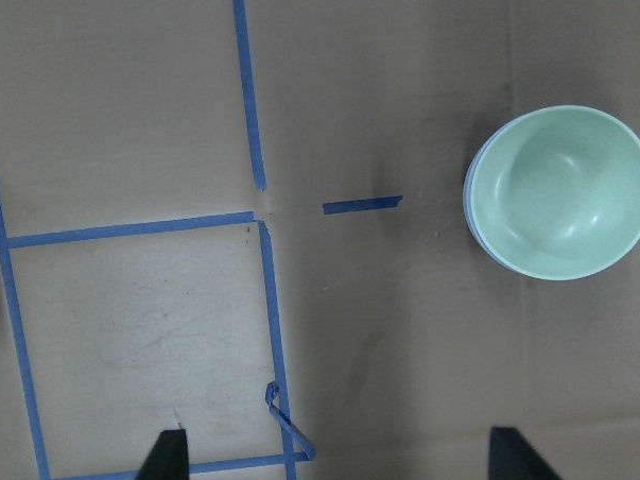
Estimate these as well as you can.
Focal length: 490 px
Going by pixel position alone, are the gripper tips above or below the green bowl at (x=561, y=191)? In the photo, the gripper tips are below the green bowl at (x=561, y=191).
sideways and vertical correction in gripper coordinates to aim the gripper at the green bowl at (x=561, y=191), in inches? The gripper should go 8.7 inches right and 3.4 inches up.
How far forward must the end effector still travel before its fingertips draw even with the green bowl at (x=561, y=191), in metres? 0.290 metres forward.
